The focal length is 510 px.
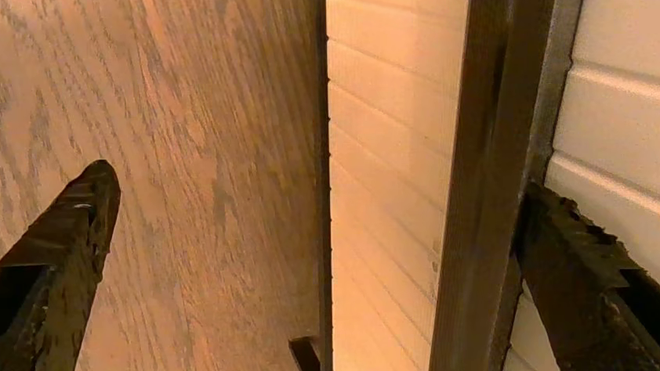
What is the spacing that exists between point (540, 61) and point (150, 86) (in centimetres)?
29.7

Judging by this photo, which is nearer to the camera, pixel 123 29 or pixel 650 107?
pixel 650 107

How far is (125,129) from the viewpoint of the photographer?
36.1 centimetres

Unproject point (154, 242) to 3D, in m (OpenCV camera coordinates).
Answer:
(-0.146, 0.047, 0.406)

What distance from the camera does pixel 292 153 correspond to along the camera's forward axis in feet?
1.401

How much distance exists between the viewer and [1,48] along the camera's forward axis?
1.009ft

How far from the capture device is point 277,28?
381 millimetres

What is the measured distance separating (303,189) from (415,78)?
0.864 feet

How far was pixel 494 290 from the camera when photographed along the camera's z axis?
0.146 meters

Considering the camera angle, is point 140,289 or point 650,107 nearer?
point 650,107

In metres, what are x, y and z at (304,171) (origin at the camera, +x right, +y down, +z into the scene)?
(-0.023, -0.012, 0.438)

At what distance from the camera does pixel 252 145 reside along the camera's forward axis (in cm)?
40.9

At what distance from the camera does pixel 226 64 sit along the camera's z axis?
1.231 feet

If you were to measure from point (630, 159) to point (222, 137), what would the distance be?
0.319 metres

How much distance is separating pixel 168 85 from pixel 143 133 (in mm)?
41

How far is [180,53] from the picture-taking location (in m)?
0.358

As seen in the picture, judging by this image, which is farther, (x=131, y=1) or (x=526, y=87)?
(x=131, y=1)
